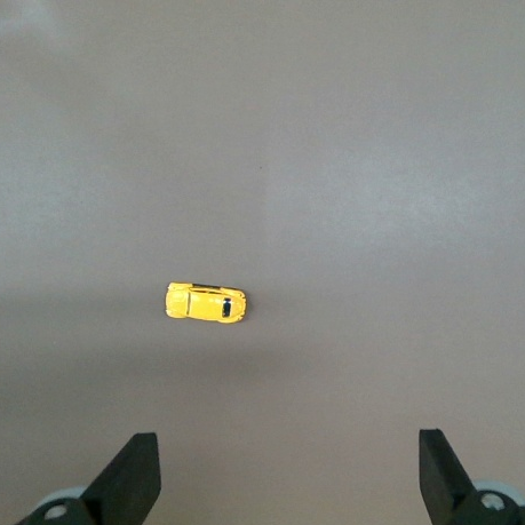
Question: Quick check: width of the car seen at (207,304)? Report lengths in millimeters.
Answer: 45mm

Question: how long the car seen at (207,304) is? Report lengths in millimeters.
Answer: 107mm

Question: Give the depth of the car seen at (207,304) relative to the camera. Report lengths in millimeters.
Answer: 569mm

